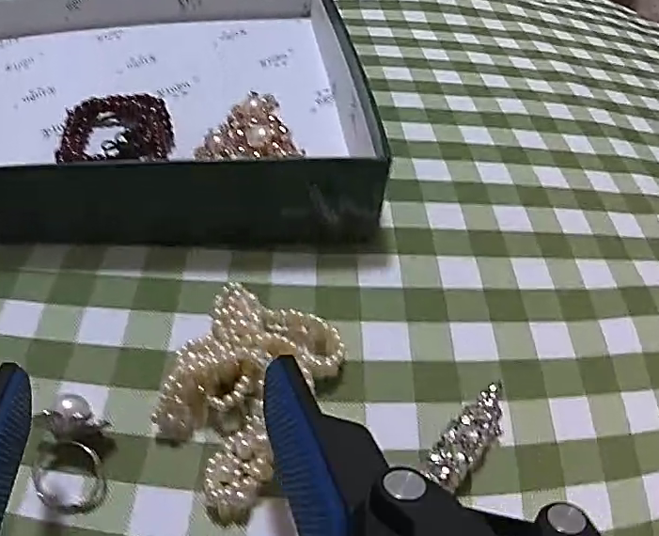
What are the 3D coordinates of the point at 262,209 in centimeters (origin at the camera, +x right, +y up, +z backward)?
(-2.1, 1.9, -18.5)

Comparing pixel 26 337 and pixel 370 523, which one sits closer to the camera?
pixel 370 523

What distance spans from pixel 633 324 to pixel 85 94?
0.877ft

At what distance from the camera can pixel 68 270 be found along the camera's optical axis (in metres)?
0.181

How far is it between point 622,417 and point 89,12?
1.160ft

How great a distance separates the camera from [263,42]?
12.20 inches

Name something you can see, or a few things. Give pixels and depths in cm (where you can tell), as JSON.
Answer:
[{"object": "crystal clip", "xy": [465, 436], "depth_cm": 14.4}, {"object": "silver pearl ring", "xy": [71, 459]}, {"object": "pearl necklace", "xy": [244, 375]}, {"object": "green tray", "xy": [28, 207], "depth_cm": 17.3}]

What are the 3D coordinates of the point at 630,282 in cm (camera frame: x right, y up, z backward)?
(11.9, -0.7, -20.1)

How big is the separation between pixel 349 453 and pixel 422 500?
1.7 centimetres

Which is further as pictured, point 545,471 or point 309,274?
point 309,274

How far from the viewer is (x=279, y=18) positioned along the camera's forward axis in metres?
0.336

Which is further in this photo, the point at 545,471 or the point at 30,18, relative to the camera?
the point at 30,18

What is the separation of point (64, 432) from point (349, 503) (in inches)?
3.37

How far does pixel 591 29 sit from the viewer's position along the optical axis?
39.0cm

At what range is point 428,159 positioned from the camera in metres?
0.242

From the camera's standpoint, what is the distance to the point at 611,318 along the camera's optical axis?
0.188 m

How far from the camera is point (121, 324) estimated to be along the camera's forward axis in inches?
6.58

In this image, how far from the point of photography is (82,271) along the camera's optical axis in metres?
0.181
